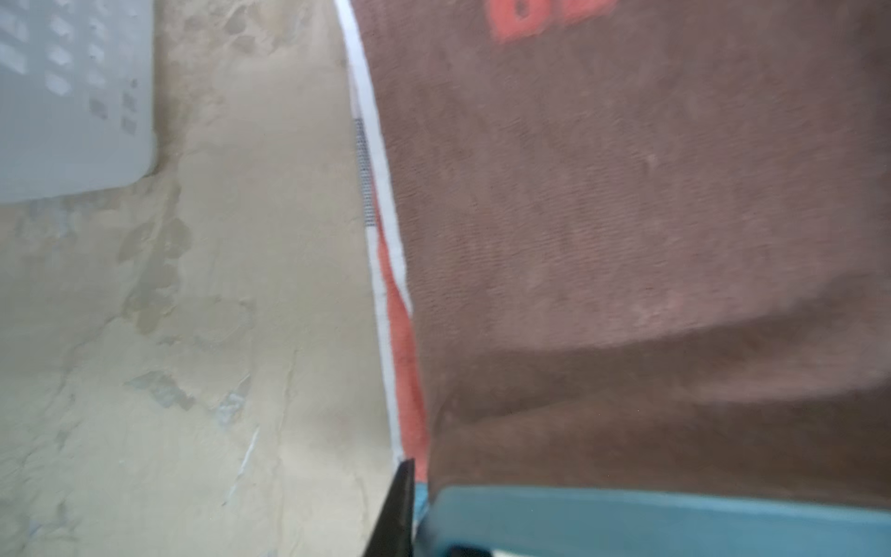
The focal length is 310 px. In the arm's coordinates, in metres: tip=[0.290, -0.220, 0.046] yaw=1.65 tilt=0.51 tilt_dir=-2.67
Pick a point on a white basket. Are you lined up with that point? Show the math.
White basket: at (75, 47)
Spot straight below the gripper: (441, 407)
Gap right in the picture ≈ -0.134 m
Gap up in the picture ≈ 0.130 m
Picture right, in the arm's axes = (cos(yaw), sin(yaw)) = (cos(1.65), sin(1.65)) = (-0.079, 0.997)
Picture up, in the arm's axes = (-sin(yaw), cos(yaw)) = (-0.997, -0.079)
Move = gap right * picture right + gap up * picture up = -0.134 * (-0.079, 0.997) + 0.130 * (-0.997, -0.079) = (-0.119, -0.144) m
Target = tip + move = (0.290, -0.220) + (-0.119, -0.144) = (0.171, -0.364) m
Distance to move = sqrt((-0.119)^2 + (-0.144)^2) = 0.187 m
Lined up (within 0.02 m)? 0.187 >= 0.02, so no
